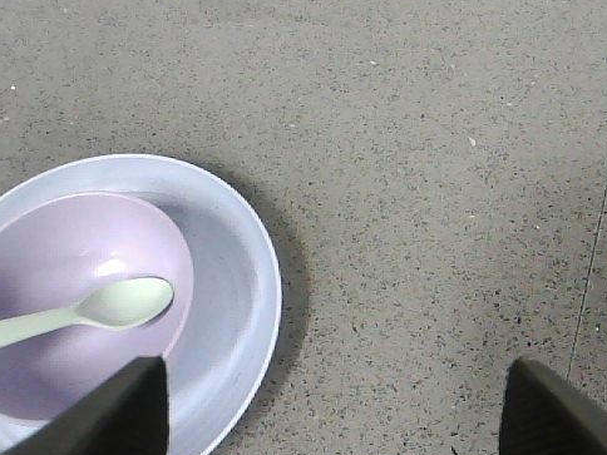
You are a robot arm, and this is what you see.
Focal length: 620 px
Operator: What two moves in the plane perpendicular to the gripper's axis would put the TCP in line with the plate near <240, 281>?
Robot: Left: 5.8 centimetres, then down: 8.1 centimetres.
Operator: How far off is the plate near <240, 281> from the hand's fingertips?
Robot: 25.9 centimetres.
